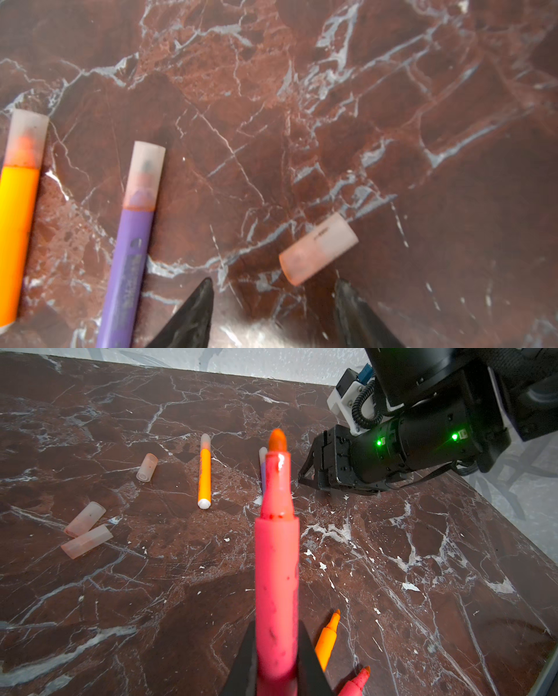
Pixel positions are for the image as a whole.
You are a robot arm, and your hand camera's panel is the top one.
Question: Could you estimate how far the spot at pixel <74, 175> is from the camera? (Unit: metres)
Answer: roughly 0.132 metres

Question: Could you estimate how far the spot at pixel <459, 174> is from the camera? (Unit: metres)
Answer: roughly 0.093 metres

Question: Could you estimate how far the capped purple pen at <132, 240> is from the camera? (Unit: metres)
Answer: roughly 0.107 metres

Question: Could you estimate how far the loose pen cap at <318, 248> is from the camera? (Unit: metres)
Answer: roughly 0.092 metres

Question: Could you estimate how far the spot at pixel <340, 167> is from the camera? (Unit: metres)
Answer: roughly 0.102 metres

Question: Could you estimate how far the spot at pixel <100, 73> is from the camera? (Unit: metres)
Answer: roughly 0.135 metres

